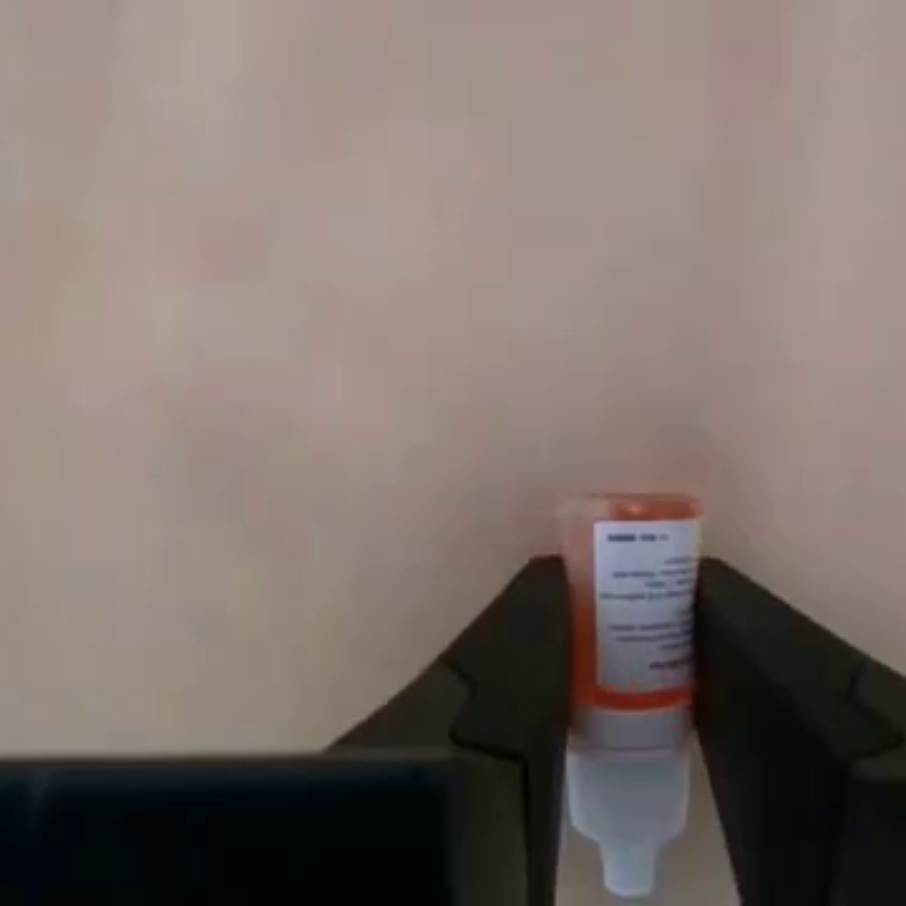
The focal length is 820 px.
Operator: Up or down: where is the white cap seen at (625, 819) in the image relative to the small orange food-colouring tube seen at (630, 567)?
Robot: Down.
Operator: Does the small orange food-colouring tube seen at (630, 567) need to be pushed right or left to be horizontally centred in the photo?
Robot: Left.
